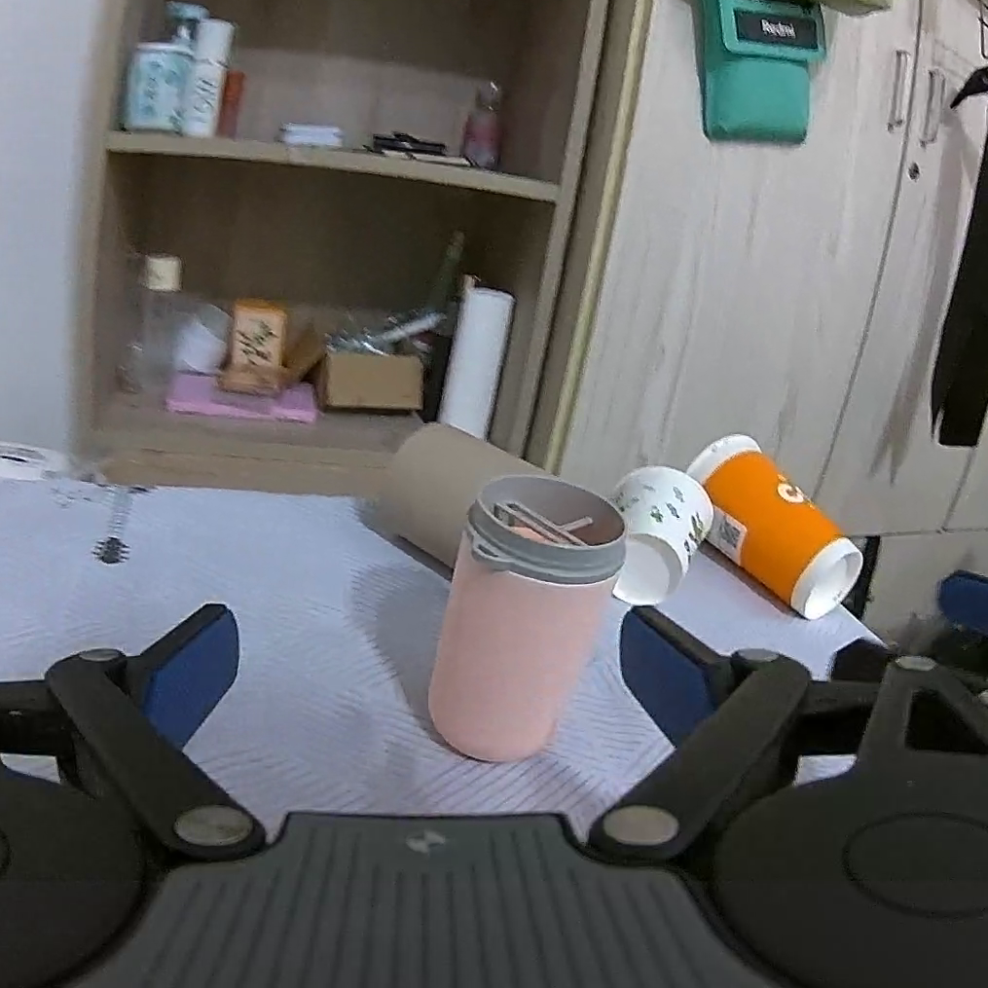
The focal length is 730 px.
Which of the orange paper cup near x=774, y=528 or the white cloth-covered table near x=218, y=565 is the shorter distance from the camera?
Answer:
Weighing the orange paper cup near x=774, y=528 against the white cloth-covered table near x=218, y=565 for camera distance, the nearer is the white cloth-covered table.
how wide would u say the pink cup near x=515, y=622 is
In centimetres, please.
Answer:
A grasp on the pink cup near x=515, y=622 requires a jaw opening of about 5.9 cm.
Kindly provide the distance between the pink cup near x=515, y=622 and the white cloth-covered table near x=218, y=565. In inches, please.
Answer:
The distance separating the pink cup near x=515, y=622 and the white cloth-covered table near x=218, y=565 is roughly 8.0 in.
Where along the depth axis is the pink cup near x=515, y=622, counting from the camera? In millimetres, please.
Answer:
Relative to the camera, the pink cup near x=515, y=622 sits at a depth of 255 mm.
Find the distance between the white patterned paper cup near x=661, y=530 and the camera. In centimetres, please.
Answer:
The camera is separated from the white patterned paper cup near x=661, y=530 by 41.6 cm.
